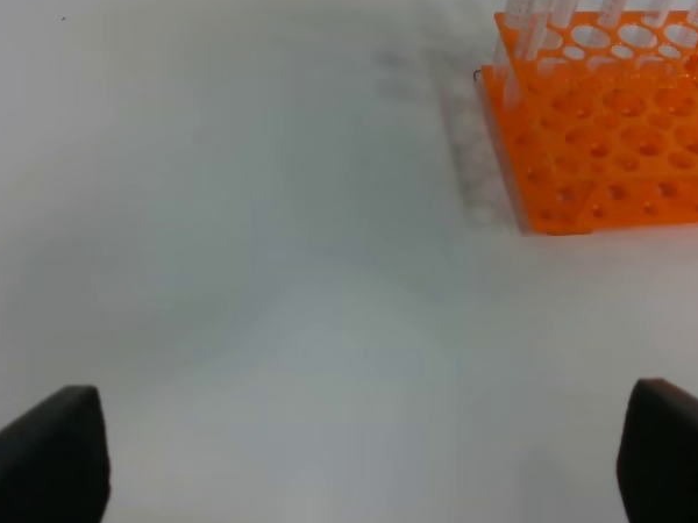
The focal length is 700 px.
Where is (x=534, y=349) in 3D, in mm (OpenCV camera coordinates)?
(92, 44, 353)

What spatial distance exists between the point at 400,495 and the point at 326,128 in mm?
230

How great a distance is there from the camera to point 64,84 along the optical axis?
1.450ft

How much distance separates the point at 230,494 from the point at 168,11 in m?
0.344

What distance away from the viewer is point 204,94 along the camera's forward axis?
1.464 feet

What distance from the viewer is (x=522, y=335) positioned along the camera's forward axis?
35.7 centimetres

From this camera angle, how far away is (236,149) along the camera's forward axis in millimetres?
420

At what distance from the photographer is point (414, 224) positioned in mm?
396

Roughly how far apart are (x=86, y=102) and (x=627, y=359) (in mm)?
342

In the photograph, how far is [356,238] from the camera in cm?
38.7

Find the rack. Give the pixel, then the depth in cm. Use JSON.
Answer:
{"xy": [604, 129], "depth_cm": 38.5}

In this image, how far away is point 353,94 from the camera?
45.8 centimetres

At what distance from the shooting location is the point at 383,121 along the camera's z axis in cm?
44.5

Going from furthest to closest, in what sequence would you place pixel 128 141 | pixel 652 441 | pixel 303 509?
pixel 128 141 > pixel 303 509 > pixel 652 441

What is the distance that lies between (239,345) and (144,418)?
0.178ft

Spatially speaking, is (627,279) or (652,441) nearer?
(652,441)

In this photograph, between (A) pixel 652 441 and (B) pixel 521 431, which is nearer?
(A) pixel 652 441

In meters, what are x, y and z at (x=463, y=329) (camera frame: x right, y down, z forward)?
(0.058, 0.034, 0.357)
